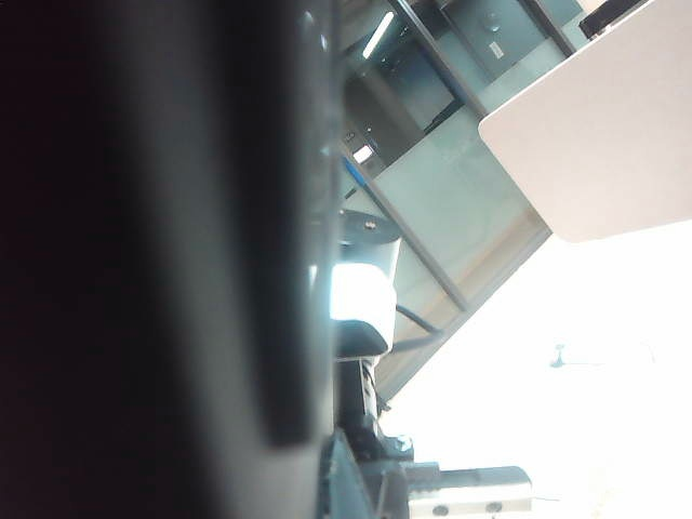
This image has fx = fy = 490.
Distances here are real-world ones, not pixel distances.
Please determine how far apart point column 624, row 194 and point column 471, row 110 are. about 2.69 m
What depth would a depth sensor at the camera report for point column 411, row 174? about 3.30 m
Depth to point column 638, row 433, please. about 0.52 m
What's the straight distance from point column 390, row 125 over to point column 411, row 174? about 0.35 m
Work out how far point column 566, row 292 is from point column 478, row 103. about 2.72 m
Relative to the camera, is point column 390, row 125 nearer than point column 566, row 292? no
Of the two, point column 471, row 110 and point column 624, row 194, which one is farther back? point column 471, row 110
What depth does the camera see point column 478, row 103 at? about 3.34 m
